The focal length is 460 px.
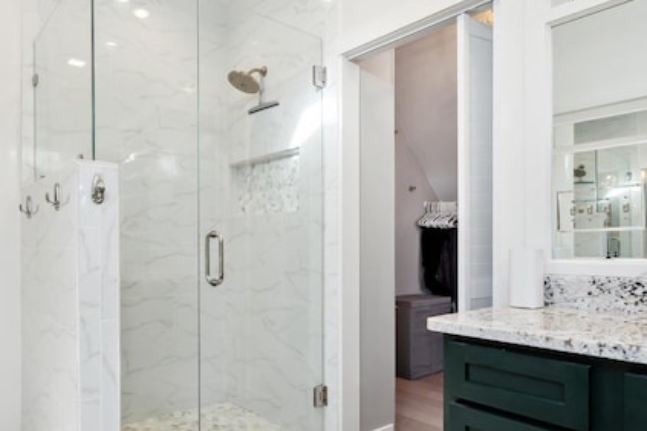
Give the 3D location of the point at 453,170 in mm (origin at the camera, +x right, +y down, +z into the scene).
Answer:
(1218, -412, 4645)

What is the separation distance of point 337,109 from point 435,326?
1463mm

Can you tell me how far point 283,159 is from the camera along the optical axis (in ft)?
8.94

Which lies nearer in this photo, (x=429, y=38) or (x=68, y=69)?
(x=68, y=69)

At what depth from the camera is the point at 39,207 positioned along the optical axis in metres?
2.00

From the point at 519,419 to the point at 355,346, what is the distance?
1.32m

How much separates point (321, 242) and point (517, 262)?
109cm

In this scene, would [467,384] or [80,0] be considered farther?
[80,0]

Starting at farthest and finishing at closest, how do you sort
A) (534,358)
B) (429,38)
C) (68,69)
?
(429,38), (68,69), (534,358)

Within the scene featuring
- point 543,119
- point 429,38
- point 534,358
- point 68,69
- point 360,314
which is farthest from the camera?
point 429,38

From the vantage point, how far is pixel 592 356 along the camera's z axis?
1085mm

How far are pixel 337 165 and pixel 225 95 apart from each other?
853 millimetres

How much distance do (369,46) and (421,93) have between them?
1836mm

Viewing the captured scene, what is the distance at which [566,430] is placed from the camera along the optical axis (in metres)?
1.10

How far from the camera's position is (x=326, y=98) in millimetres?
2551

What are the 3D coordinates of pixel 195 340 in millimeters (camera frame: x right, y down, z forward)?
(-797, 770, 2691)

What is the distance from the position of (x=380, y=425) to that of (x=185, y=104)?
2185 mm

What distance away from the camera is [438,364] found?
4211mm

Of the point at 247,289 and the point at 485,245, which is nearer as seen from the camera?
the point at 485,245

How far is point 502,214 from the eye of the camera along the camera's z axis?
183 centimetres

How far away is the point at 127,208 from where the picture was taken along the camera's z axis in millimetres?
2364

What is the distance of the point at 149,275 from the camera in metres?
2.57

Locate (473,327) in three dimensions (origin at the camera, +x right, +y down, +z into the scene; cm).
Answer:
(39, 30, 126)
